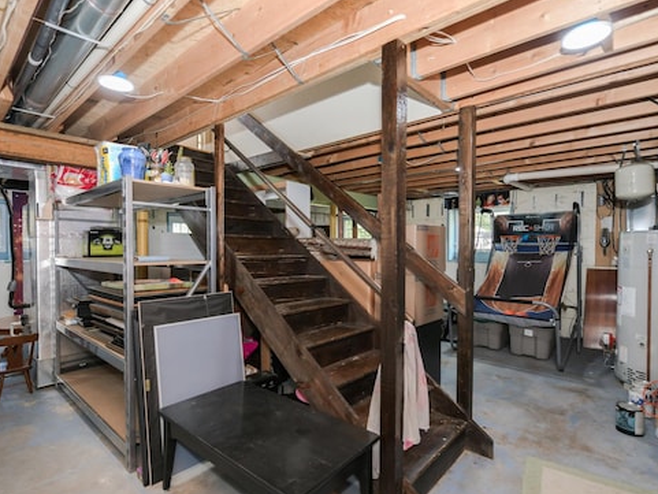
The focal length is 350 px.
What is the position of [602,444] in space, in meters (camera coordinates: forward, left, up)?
(2.78, -2.13, -1.54)

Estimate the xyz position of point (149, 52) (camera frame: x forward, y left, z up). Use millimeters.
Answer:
(2328, 1180, 1268)

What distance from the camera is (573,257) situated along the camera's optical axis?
5.72m

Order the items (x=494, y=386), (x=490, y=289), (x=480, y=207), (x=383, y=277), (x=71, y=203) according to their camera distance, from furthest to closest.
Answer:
(x=480, y=207) > (x=490, y=289) > (x=494, y=386) > (x=71, y=203) > (x=383, y=277)

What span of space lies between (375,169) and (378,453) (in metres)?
4.02

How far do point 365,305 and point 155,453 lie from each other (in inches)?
79.4

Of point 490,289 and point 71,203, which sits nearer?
point 71,203

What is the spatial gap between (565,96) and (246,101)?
2.48m

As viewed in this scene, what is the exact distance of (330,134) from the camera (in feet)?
12.0

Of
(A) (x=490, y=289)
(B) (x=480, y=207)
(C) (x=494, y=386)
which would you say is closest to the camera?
(C) (x=494, y=386)

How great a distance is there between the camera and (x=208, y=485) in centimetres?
220

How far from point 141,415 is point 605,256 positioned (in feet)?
21.8

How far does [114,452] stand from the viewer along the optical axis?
8.36ft

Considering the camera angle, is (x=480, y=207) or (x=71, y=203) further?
(x=480, y=207)

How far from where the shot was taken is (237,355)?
8.49ft

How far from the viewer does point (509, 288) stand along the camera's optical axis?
5.41 m

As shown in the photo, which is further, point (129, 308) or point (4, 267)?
point (4, 267)

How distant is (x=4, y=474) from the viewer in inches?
89.0

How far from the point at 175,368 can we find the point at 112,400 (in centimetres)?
131

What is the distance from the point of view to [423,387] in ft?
7.48

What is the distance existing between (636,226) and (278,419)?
5946mm

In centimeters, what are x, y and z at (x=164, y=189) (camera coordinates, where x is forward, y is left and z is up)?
(259, 121, 42)

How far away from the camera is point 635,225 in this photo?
5.34 m
